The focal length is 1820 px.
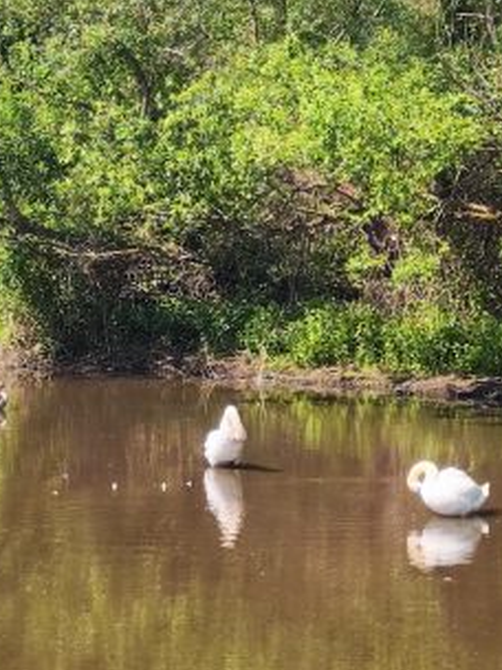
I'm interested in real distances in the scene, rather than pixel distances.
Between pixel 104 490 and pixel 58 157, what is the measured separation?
855cm

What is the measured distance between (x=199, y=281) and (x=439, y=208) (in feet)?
13.7

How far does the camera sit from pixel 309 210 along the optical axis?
78.9 ft

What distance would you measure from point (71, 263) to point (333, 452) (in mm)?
7222

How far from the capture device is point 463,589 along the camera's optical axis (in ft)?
43.0

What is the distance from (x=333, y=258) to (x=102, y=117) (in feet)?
11.8

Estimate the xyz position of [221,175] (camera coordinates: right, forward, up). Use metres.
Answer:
(-0.38, 23.27, 2.04)

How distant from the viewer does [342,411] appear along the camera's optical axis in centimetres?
2106

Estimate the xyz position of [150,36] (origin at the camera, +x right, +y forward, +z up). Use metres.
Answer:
(-1.38, 24.91, 4.11)

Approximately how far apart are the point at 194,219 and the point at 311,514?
8912 mm

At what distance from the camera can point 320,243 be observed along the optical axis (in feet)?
79.8

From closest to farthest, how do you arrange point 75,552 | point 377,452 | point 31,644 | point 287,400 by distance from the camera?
point 31,644, point 75,552, point 377,452, point 287,400

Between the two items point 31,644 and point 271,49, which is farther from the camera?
point 271,49

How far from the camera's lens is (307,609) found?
41.4ft

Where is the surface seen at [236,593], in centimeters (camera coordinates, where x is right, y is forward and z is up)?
(-10, 1303, -181)

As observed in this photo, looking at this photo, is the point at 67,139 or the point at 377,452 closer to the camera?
the point at 377,452

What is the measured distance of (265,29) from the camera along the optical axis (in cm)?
2604

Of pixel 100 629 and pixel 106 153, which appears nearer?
pixel 100 629

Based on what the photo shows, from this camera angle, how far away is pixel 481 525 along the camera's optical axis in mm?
15053

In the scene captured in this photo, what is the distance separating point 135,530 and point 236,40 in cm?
1210

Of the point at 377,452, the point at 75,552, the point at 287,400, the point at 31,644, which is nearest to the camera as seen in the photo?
the point at 31,644

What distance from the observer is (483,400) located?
70.3 feet

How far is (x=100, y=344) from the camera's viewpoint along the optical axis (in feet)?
81.7
